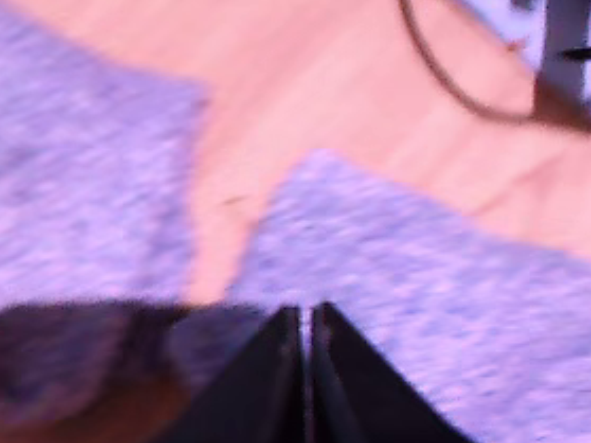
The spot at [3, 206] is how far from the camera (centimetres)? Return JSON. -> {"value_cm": 25.1}
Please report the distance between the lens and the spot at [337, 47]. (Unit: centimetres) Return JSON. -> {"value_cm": 31.0}
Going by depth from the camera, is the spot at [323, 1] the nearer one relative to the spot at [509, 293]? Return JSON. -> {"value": false}
